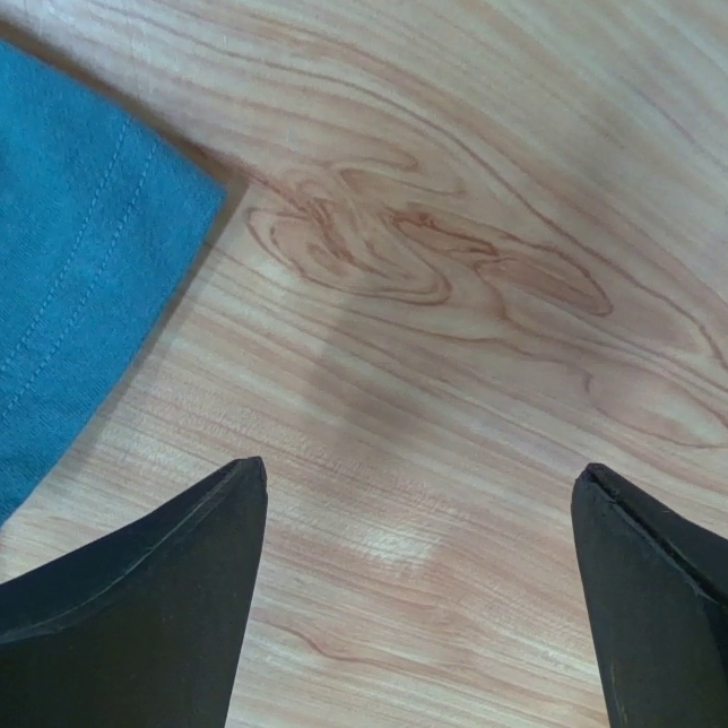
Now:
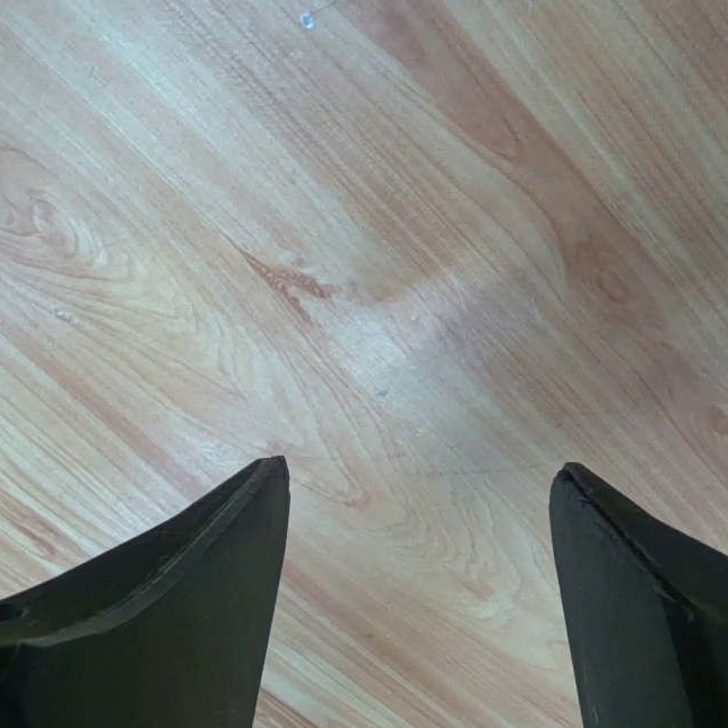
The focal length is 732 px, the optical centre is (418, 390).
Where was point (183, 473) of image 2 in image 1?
out of view
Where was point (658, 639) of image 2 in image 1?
on the gripper
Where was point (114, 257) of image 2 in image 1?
out of view
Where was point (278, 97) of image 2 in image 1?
out of view
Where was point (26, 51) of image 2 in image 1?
out of view
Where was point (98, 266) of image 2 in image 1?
out of view
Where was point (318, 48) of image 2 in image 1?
out of view
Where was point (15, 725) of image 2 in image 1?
on the gripper
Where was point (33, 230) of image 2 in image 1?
out of view
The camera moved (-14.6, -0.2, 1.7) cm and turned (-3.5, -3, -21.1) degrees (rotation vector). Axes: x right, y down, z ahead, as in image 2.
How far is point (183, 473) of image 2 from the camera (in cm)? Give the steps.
Same point in image 1: out of view, so can't triangulate
Estimated depth ≈ 22.2 cm
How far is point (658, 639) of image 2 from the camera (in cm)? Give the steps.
Same point in image 1: it moves with the camera, so can't triangulate
Estimated depth ≈ 7.9 cm
